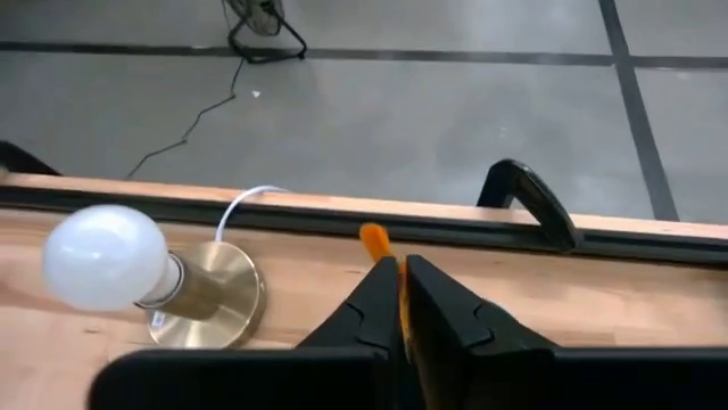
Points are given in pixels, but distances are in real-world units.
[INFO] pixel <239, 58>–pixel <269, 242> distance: 1.705 m
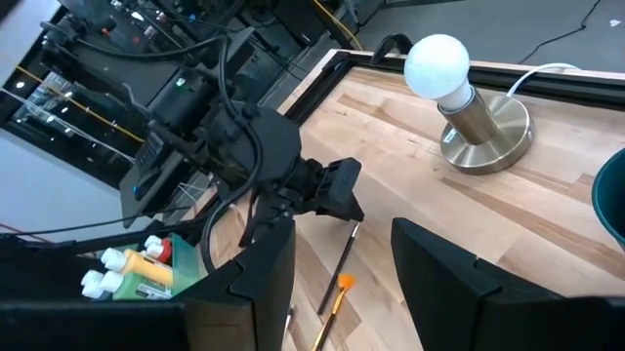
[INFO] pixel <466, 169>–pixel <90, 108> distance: 3.590 m
